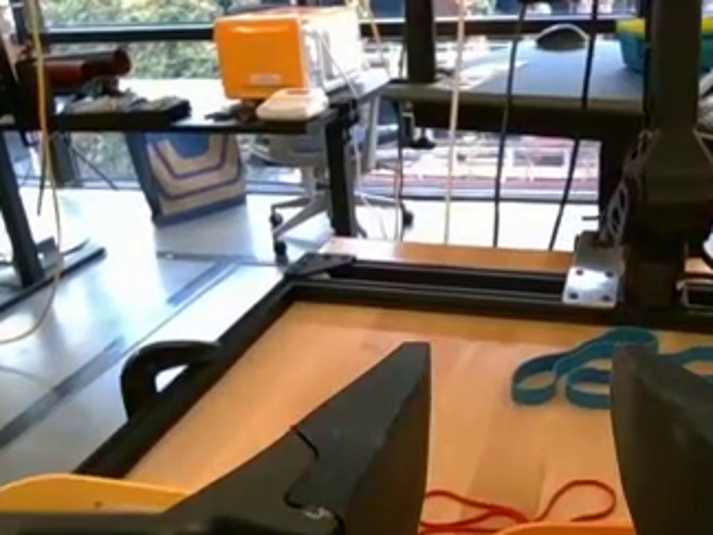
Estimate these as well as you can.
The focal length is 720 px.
### which is deeper the spot at x=287, y=25 or the spot at x=42, y=324
the spot at x=42, y=324

### Can you tell how far the spot at x=201, y=25 is from the camera? (Unit: centimeters) Say it as you would aloud.
three hundred sixty-three centimetres

### Which one is deeper in the image, the spot at x=177, y=67 or the spot at x=443, y=291?
the spot at x=177, y=67

### For this image, is the spot at x=95, y=296 less than 500 centimetres away from the camera? True or false?
true

### Between the spot at x=496, y=507 and the spot at x=95, y=296, how far is it? (Unit: centimeters) Say it as you would aloud.
two hundred seventy-four centimetres

